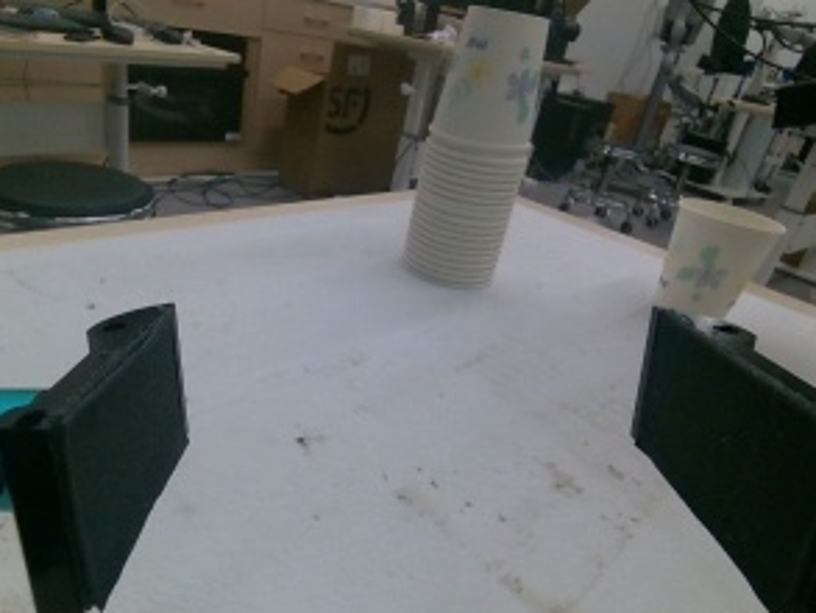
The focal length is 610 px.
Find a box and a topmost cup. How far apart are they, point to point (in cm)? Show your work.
Box: pixel (346, 104), depth ≈ 266.4 cm
Topmost cup: pixel (485, 112), depth ≈ 39.1 cm
Difference in the image plane ≈ 87.7 cm
Depth difference = 266.4 - 39.1 = 227.3 cm
Straight-line distance = √(difference in the image plane² + depth difference²) = √(87.7² + 227.3²) = 243.6 cm
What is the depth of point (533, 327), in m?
0.41
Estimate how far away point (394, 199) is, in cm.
62.8
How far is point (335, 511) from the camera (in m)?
0.23
